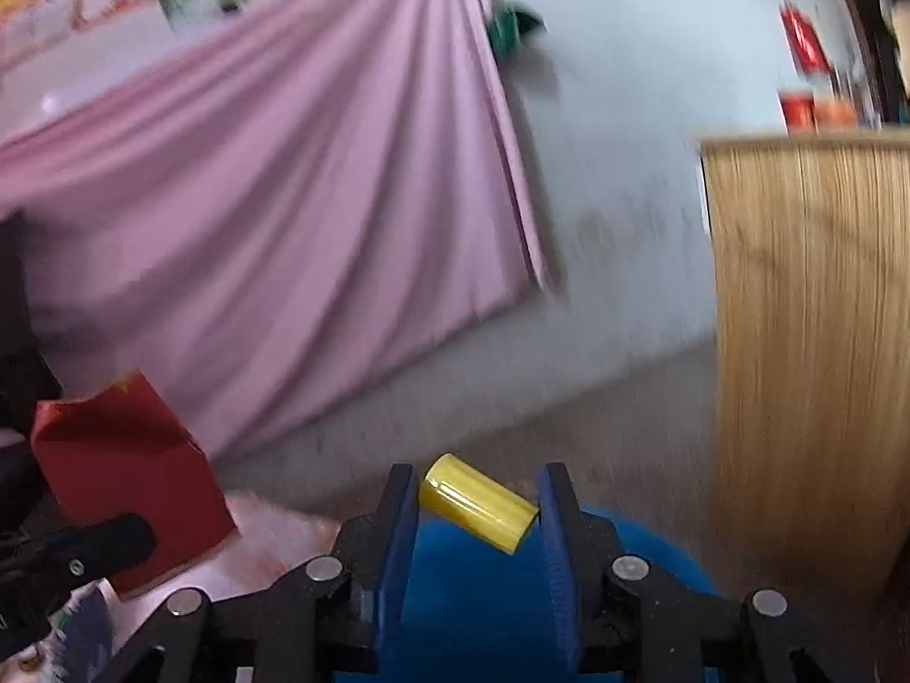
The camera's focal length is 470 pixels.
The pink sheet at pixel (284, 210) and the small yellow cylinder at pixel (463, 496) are 1.021 metres apart.
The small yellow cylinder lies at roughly 0.110 metres from the camera.
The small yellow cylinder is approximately 0.014 metres in width.
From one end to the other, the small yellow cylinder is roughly 0.028 metres.
